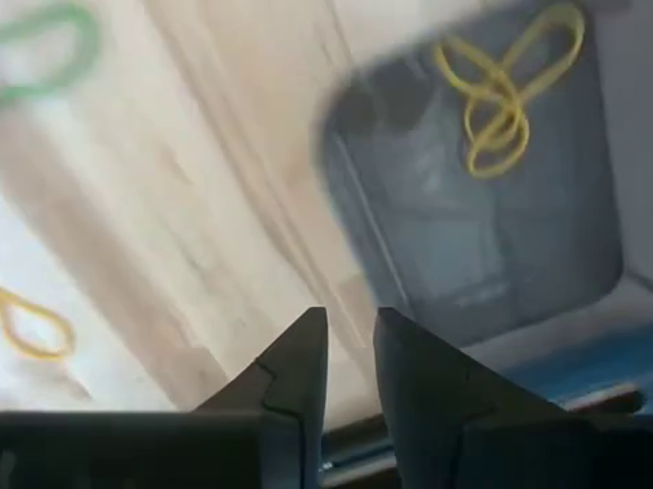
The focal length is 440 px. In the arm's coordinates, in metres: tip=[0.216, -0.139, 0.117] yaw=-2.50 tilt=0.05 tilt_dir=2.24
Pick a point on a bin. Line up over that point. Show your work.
Bin: at (479, 232)
Where the gripper would land: (330, 184)
Error right in the picture: about 0.082 m
Error up in the picture: about -0.027 m
Picture right, in the arm's axes = (cos(yaw), sin(yaw)) = (cos(-2.50), sin(-2.50)) = (-0.801, -0.598)
Picture up, in the arm's axes = (-sin(yaw), cos(yaw)) = (0.598, -0.801)
Move = error right * picture right + error up * picture up = 0.082 * (-0.801, -0.598) + (-0.027) * (0.598, -0.801) = (-0.082, -0.027) m
Target = tip + move = (0.216, -0.139) + (-0.082, -0.027) = (0.134, -0.166) m
Distance to move = sqrt((-0.082)^2 + (-0.027)^2) = 0.086 m
Lined up already (within 0.02 m)? 0.086 >= 0.02, so no
